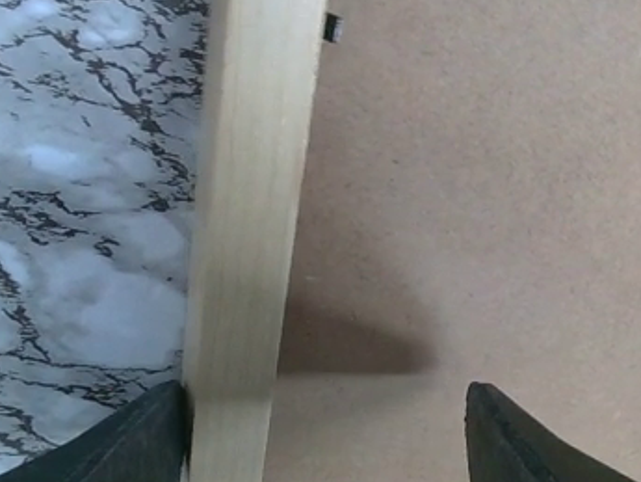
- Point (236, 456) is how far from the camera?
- ~0.14 m
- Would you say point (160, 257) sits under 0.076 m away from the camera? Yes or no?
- no
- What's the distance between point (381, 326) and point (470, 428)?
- ~0.03 m
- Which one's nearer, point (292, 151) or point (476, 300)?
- point (292, 151)
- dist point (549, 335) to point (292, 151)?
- ~0.08 m
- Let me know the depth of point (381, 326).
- ~0.15 m
